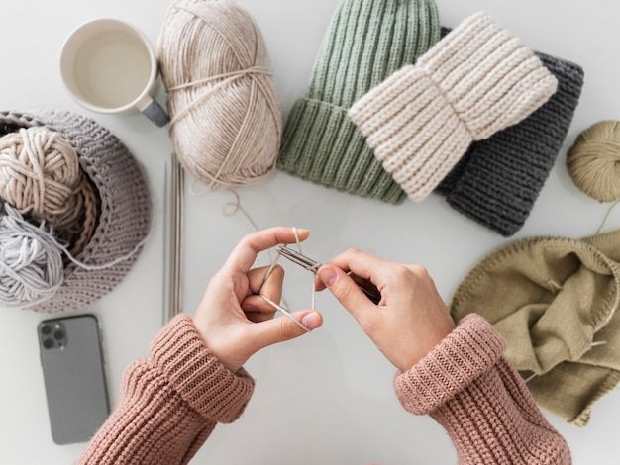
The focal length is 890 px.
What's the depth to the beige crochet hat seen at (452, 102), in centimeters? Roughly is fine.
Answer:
99 cm
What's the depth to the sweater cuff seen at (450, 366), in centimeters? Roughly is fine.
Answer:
85 cm
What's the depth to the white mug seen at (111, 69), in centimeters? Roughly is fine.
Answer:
98 cm
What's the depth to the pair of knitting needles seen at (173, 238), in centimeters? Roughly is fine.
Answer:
104 cm
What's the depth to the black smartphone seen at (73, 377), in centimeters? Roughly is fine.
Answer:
105 cm
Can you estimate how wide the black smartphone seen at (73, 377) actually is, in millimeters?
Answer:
72 mm
